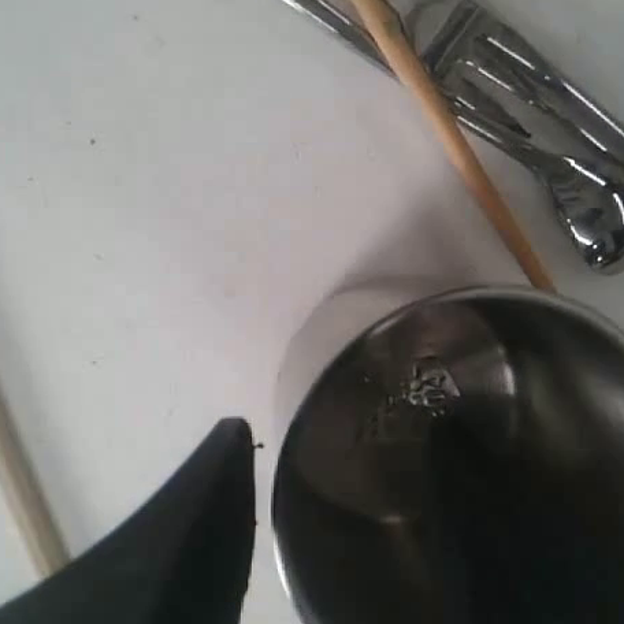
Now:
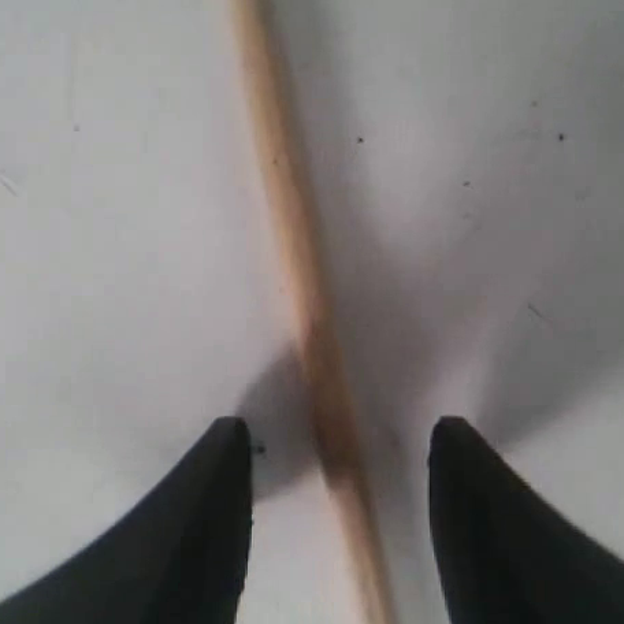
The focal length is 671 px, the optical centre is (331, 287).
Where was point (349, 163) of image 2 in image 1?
out of view
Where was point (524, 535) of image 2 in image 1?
on the gripper
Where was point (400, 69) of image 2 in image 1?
out of view
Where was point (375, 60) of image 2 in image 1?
out of view
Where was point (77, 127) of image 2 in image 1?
out of view
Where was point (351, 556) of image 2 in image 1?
out of view
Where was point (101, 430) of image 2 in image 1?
out of view
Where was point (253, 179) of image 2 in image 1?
out of view
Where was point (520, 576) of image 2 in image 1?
on the gripper
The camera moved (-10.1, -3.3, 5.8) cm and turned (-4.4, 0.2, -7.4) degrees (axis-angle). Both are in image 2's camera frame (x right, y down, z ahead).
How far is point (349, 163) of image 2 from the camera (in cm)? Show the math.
In image 1: out of view, so can't triangulate
Depth: about 11.9 cm
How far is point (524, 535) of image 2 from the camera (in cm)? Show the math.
In image 1: it moves with the camera, so can't triangulate
Depth: about 8.0 cm
